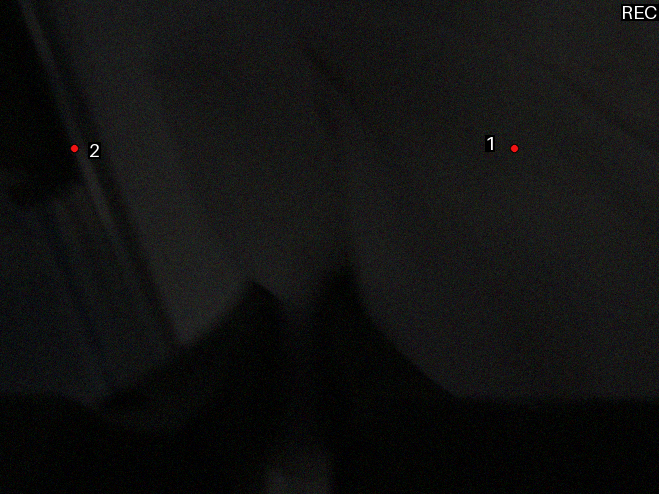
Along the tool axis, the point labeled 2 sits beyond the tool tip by 0.10m.
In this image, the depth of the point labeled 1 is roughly 0.11m.
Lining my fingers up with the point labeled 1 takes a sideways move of 0.04m to the right.
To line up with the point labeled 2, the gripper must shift left.
